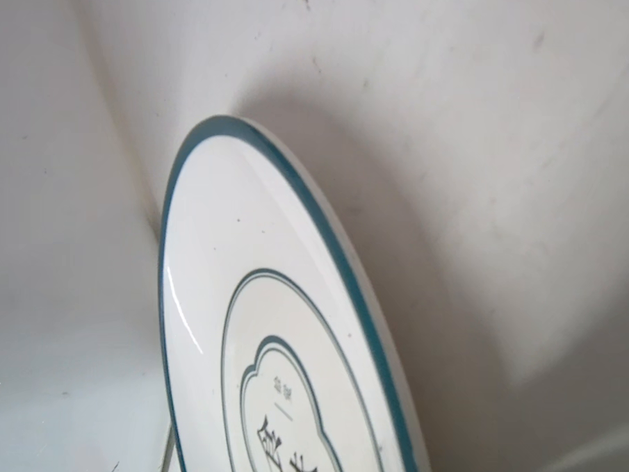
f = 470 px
(1) Depth comparison between the spot at (1, 201) and the spot at (471, 305): which is farther?
Solution: It would be the spot at (1, 201).
(2) What's the depth to the spot at (222, 350)? A rough figure will do.
Solution: 18 cm or so.
(3) whether the spot at (103, 392) is farther from the viewer than the spot at (433, 110)
Solution: Yes
(4) Hey, which is nearer the camera, the spot at (528, 188) or the spot at (263, 276)?
Solution: Closer: the spot at (528, 188)
(5) How far do you reckon the spot at (528, 188) is from the spot at (263, 276)? A rough figure will do.
Solution: About 9 cm, straight-line.
